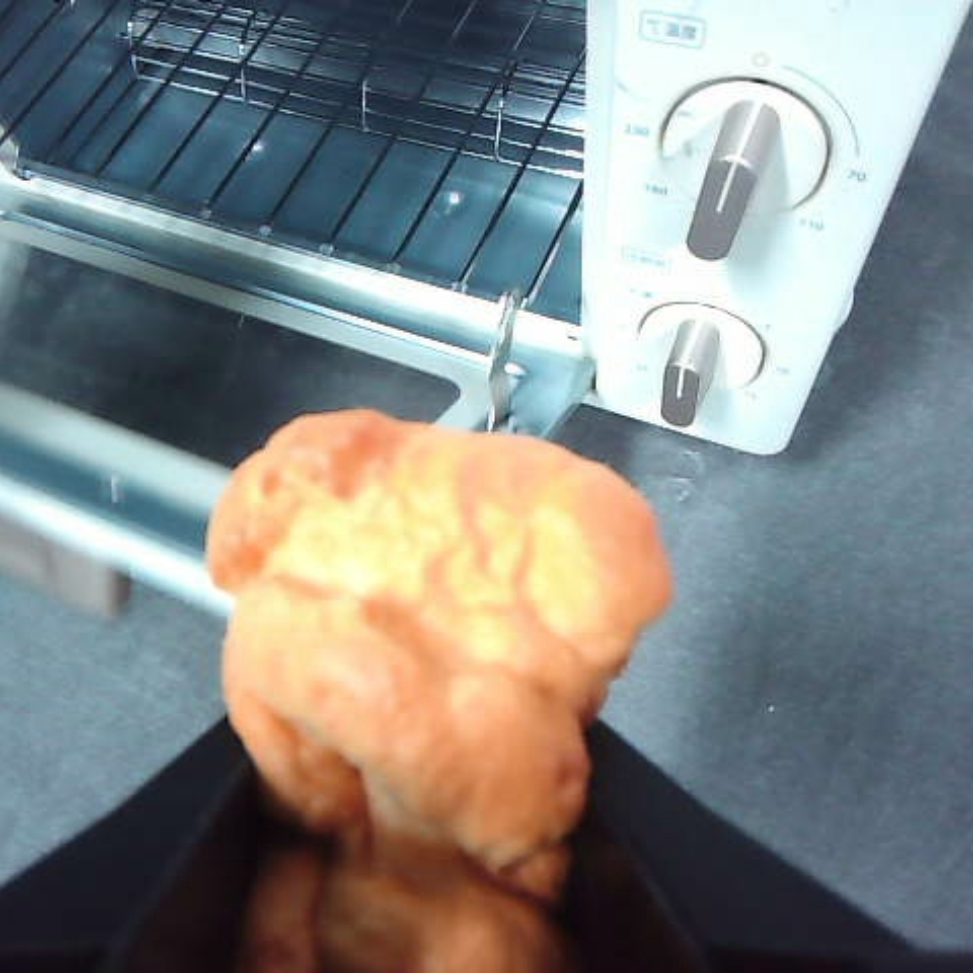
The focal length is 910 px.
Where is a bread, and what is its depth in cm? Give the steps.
Pixel: (436, 609)
Opposite edges: (223, 691), (607, 691)
Apparent size = 607 - 223 = 384 px
Physical size ≈ 3.9 cm
Distance from the camera = focal length × physical size / apparent size = 910 × 3.9 / 384 = 9.2 cm
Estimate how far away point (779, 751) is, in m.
0.290
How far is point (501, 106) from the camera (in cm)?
39.8
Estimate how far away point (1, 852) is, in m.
0.313
